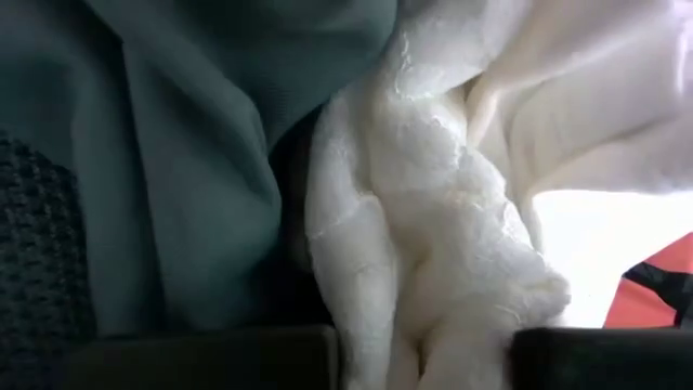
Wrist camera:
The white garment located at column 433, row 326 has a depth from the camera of 6.8 cm.
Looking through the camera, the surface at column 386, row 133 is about 8.4 cm away.
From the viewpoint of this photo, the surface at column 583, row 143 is 10.5 cm away.
